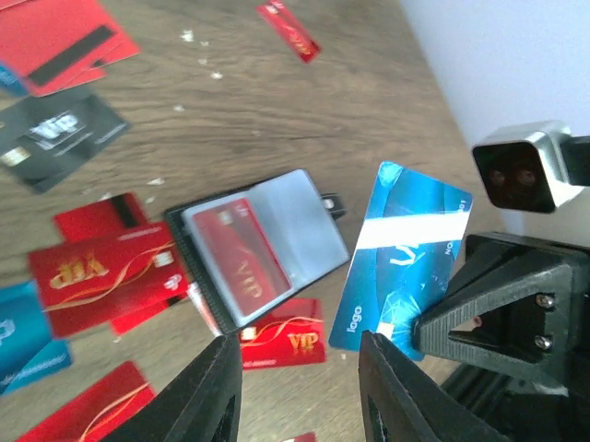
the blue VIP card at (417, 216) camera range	16.3 centimetres
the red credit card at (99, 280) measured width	5.3 centimetres
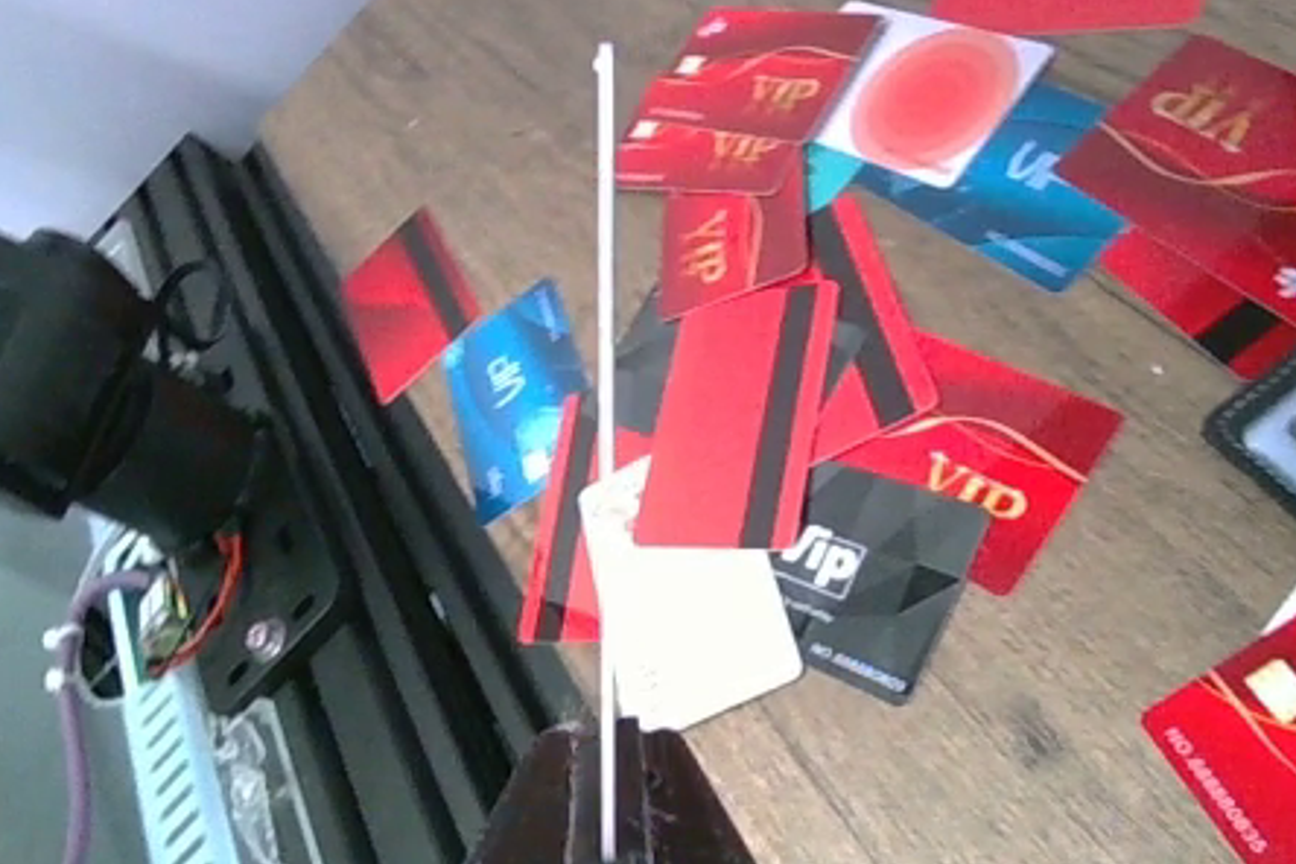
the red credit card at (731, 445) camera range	33.4 centimetres
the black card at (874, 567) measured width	4.6 centimetres
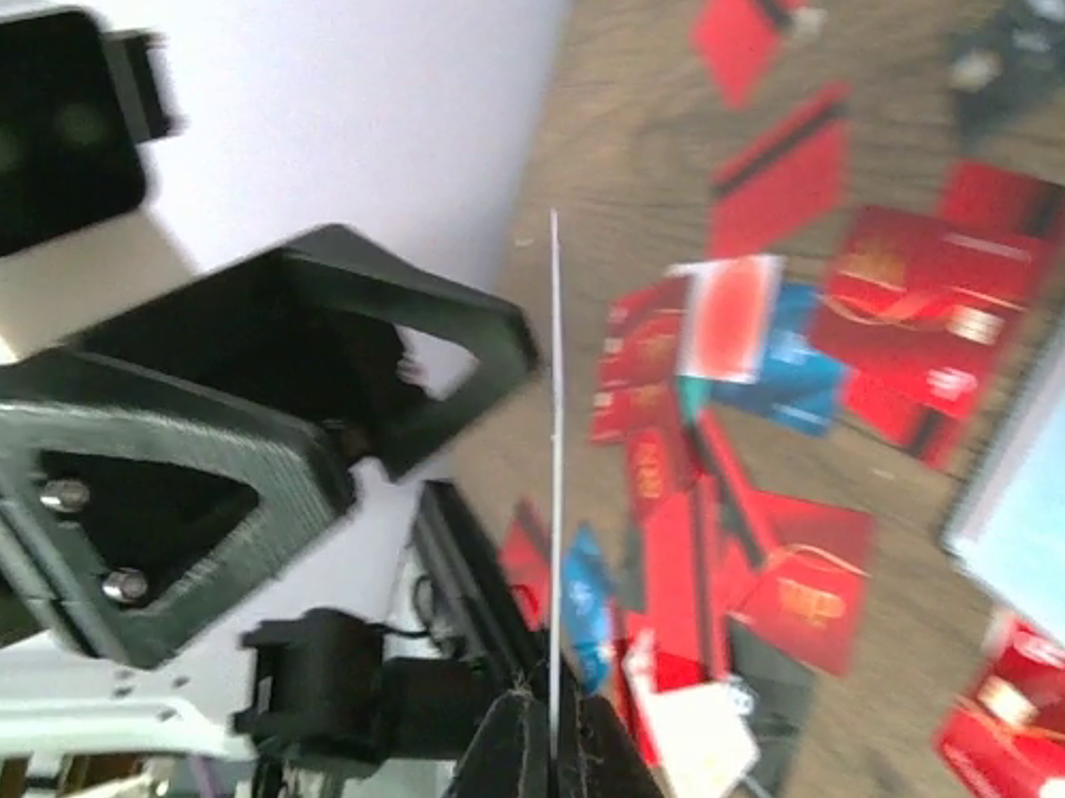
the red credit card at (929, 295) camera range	26.2 centimetres
